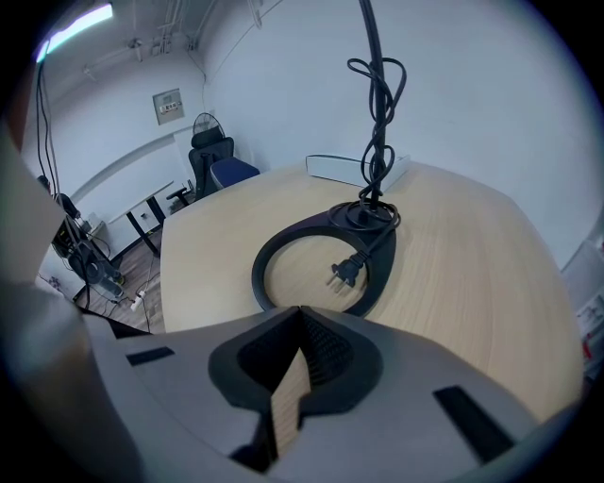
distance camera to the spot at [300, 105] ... 82.0 cm
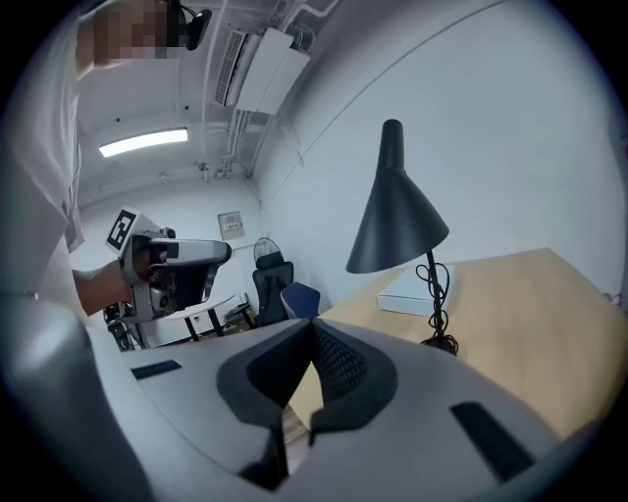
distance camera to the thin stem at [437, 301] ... 23.4 cm
